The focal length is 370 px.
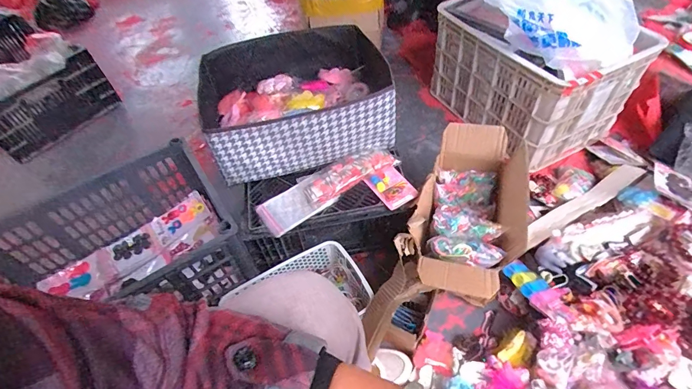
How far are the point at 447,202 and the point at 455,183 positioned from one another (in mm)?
54

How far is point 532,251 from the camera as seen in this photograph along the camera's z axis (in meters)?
0.861

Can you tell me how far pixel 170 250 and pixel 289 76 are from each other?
0.541 metres

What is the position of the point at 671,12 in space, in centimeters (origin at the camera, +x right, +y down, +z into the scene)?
(104.3, -58.5, 118.2)

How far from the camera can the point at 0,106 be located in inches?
49.90

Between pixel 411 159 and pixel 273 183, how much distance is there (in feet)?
1.522

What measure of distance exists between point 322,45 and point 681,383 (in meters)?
1.035

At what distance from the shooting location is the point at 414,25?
1586 millimetres

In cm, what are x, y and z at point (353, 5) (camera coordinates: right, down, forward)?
(2.6, -66.3, 129.0)

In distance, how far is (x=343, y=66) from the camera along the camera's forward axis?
993 mm

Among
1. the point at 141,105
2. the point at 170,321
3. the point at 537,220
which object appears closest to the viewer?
the point at 170,321

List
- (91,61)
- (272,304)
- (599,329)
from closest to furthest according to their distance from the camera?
(272,304)
(599,329)
(91,61)

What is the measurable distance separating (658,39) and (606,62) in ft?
0.554

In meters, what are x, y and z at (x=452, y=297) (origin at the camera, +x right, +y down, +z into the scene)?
(0.246, 0.238, 0.848)

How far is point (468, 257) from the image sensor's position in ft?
2.269

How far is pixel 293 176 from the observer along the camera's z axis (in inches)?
34.58

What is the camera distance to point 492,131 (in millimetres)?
837

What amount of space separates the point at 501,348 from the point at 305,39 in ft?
2.796

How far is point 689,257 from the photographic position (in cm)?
72.4

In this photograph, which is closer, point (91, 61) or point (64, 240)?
point (64, 240)

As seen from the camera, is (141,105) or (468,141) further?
(141,105)

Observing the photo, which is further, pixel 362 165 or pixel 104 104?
pixel 104 104

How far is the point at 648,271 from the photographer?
0.758m
